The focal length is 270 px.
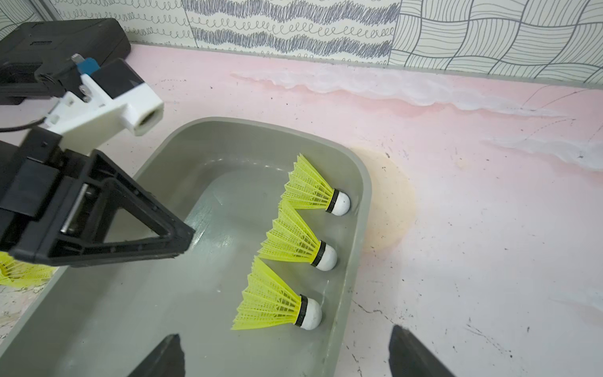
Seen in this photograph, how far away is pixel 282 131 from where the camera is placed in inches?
12.67

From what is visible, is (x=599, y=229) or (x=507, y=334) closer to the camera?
(x=507, y=334)

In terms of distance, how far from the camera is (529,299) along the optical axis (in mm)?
269

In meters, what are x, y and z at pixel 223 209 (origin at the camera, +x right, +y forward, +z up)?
(-0.101, 0.334, -0.025)

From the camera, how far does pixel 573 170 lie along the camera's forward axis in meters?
0.349

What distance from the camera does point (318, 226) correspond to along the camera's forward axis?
0.314 metres

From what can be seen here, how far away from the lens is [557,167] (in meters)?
0.353

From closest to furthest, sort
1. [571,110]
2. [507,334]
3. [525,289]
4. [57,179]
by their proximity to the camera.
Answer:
[57,179], [507,334], [525,289], [571,110]

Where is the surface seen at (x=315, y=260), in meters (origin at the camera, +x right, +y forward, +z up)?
(0.014, 0.269, -0.068)

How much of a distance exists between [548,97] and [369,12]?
0.296m

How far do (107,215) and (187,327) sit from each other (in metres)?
0.137

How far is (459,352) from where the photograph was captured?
24.6 centimetres

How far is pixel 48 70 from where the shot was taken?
0.427 m

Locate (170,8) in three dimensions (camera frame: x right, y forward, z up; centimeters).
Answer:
(-27.2, 54.1, 34.8)

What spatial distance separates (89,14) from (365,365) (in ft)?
2.789

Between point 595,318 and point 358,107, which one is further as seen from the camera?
point 358,107

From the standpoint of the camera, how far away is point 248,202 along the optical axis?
1.106ft

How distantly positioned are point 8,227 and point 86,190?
3.7 cm

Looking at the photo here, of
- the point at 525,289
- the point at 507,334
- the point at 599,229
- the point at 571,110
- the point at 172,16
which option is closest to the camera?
the point at 507,334

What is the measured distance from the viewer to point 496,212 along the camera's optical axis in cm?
32.1

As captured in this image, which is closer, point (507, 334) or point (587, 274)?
point (507, 334)

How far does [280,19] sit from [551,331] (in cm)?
55.3

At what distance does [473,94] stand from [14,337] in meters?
0.610
